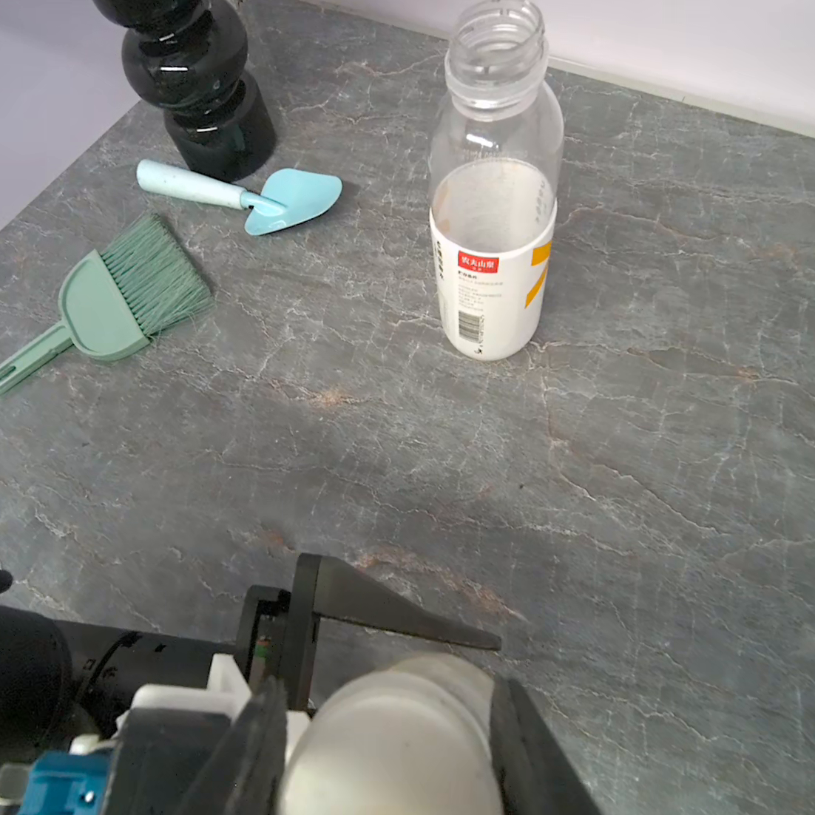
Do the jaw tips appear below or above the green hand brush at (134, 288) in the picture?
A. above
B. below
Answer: B. below
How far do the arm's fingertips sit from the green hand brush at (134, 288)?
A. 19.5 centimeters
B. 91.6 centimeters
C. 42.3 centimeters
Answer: C. 42.3 centimeters
